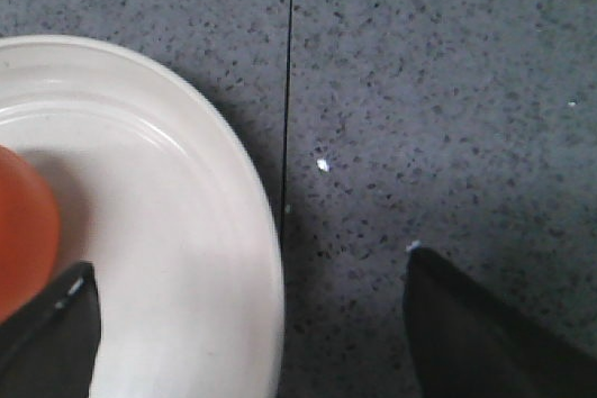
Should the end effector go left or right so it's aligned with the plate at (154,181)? Left, that's it.
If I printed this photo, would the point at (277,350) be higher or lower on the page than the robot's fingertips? The point at (277,350) is lower in the photo.
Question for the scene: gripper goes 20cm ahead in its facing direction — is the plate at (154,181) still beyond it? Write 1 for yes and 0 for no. 0
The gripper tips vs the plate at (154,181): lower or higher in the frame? The gripper tips are lower in the frame.
